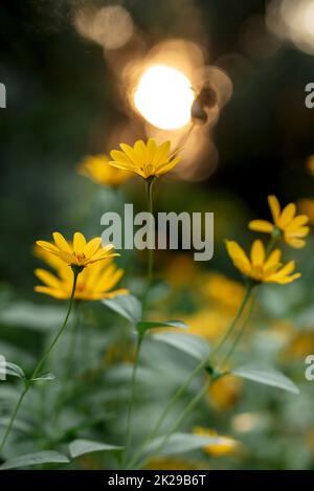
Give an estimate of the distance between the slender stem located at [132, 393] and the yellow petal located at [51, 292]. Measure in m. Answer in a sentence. The distance separating the slender stem located at [132, 393] and the yellow petal located at [51, 292] is roughly 0.107 m.
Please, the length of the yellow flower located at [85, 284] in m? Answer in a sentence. At full length, the yellow flower located at [85, 284] measures close to 0.077 m.
